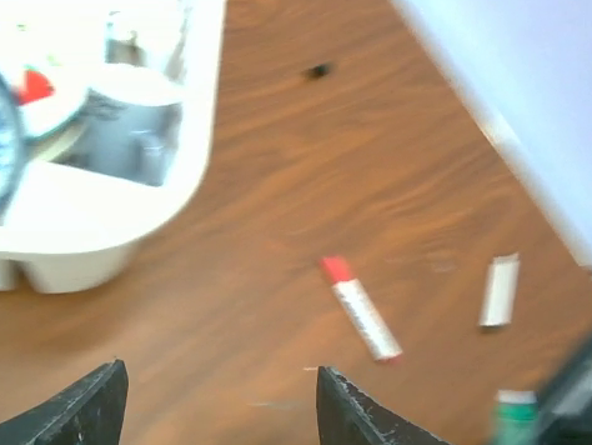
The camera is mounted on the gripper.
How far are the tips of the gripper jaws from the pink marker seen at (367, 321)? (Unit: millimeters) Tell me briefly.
Close to 361 mm.
